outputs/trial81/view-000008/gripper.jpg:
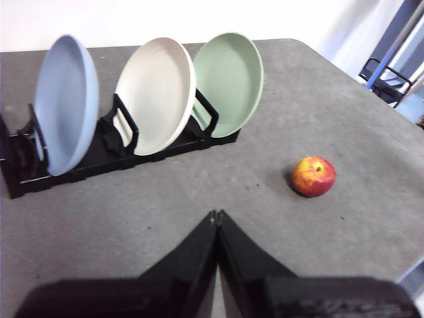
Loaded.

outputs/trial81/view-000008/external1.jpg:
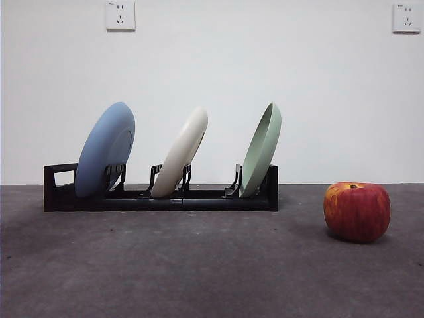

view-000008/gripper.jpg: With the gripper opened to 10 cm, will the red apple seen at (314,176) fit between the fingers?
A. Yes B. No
A
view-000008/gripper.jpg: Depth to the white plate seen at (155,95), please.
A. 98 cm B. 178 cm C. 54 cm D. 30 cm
C
